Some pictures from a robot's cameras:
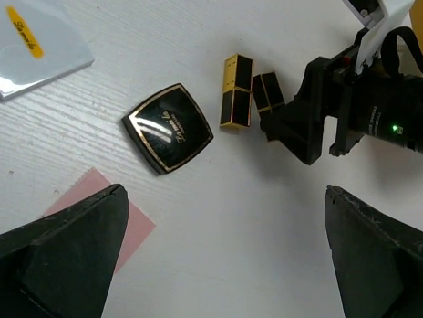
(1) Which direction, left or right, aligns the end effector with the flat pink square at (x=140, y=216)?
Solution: Left.
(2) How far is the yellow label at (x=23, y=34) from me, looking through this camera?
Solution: Roughly 26.8 centimetres.
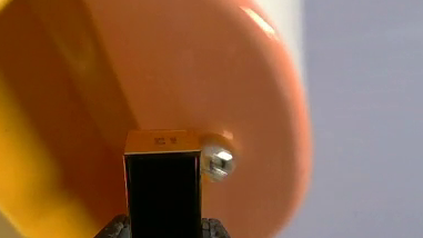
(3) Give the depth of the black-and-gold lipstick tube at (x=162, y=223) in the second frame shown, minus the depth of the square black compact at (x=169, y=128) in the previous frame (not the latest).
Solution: -17.3 centimetres.
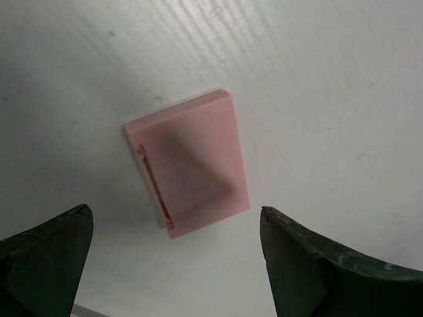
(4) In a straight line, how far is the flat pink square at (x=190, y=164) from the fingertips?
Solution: Roughly 2.5 centimetres.
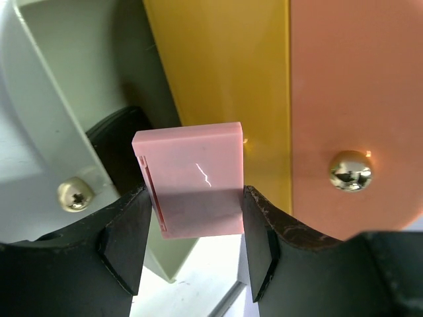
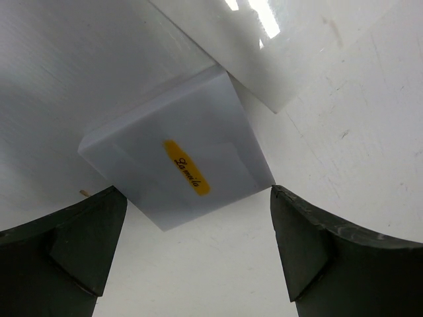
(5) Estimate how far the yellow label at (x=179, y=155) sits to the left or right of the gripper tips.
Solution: Left: 0.8 centimetres.
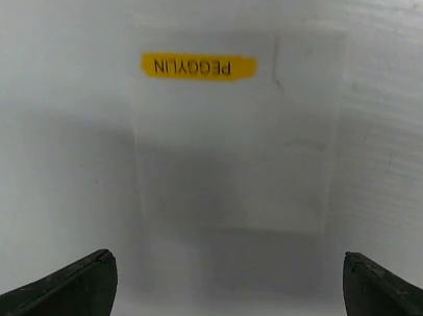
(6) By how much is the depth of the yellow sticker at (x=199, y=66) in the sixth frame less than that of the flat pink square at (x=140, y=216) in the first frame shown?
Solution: 15.4 centimetres.
